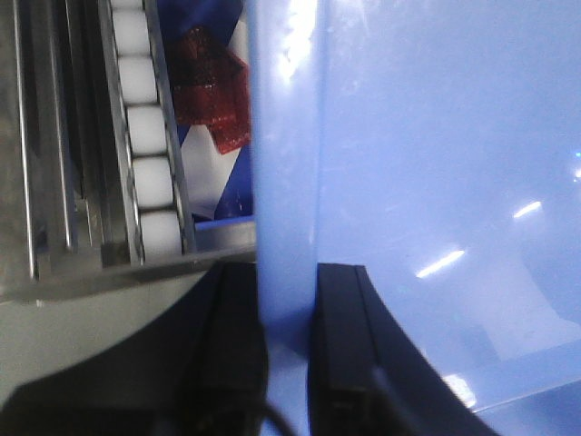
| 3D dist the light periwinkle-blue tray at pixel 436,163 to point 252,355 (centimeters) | 11.4 |
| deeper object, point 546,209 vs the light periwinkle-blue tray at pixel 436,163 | point 546,209 |
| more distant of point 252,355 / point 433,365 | point 433,365 |
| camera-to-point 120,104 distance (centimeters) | 30.0 |
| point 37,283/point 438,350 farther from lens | point 37,283 |
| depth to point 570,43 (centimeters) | 16.1 |
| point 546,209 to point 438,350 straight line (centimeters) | 7.8 |
